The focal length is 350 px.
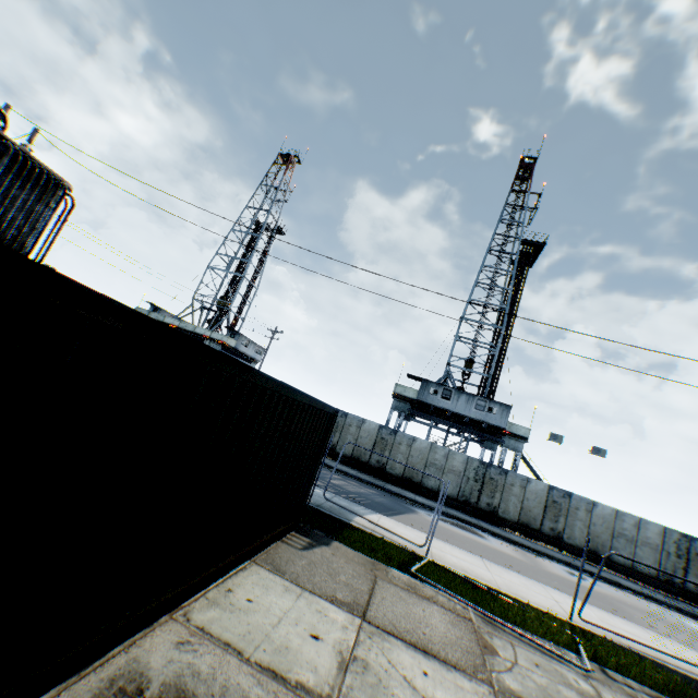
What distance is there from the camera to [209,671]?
3.51m

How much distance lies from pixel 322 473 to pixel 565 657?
13.2 m

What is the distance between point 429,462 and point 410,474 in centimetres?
147

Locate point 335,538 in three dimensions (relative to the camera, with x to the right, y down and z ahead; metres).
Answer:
(-0.35, 4.92, 9.08)

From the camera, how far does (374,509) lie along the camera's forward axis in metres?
14.5

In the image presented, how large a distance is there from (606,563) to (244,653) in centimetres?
2420

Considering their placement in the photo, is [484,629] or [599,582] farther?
[599,582]

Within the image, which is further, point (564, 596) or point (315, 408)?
point (564, 596)

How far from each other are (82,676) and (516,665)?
627cm

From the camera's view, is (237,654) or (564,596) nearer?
(237,654)

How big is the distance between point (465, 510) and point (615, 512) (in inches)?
335

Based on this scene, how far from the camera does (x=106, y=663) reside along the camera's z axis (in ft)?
10.5

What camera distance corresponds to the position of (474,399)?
88.7 feet

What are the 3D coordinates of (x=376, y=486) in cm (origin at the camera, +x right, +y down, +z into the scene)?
(163, 811, 2052)

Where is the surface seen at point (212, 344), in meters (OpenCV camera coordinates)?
(-15.20, -0.54, 38.75)

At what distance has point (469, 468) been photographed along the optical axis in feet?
74.1

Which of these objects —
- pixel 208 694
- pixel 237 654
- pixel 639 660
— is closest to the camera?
pixel 208 694

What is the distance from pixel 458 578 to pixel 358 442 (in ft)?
51.9

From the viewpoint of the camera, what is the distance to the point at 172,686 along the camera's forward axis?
3203 mm

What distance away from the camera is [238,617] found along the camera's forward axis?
4.46 meters

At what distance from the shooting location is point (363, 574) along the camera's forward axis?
720 centimetres

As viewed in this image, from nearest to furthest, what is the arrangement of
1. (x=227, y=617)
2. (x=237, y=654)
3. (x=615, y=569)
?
(x=237, y=654)
(x=227, y=617)
(x=615, y=569)

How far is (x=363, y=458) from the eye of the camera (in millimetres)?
24000
